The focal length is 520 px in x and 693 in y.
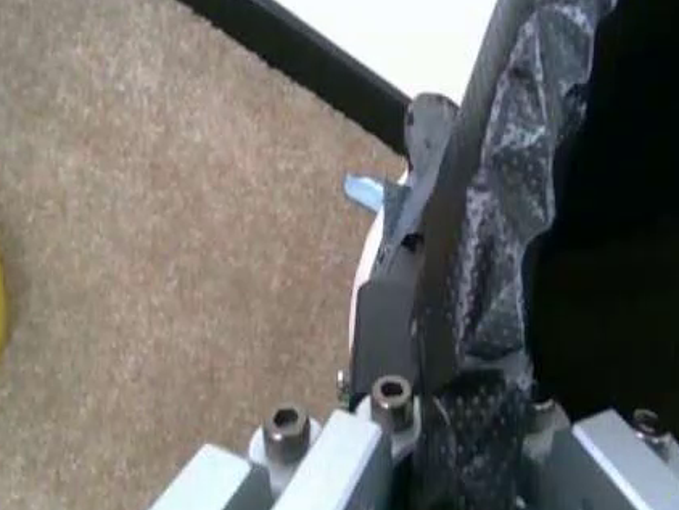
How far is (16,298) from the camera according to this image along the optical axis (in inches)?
14.60

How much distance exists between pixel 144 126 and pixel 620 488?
43.9 cm

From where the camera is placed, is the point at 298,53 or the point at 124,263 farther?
the point at 298,53

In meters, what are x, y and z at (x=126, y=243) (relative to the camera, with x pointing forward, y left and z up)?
(0.411, 0.161, 0.006)

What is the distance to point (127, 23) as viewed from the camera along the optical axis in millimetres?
470

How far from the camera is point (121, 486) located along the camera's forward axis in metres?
0.357

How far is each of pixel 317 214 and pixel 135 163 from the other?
155mm

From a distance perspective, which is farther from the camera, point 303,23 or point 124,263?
point 303,23

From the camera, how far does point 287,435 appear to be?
96 millimetres

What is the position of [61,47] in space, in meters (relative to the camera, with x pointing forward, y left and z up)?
(0.440, 0.223, 0.125)

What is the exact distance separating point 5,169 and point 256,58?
0.721ft

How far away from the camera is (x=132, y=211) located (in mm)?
421

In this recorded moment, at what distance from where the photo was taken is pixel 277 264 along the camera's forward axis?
17.88 inches

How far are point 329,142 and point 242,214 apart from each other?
0.108 m

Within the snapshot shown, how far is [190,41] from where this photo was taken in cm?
48.9

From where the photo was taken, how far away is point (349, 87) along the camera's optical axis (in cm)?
50.8
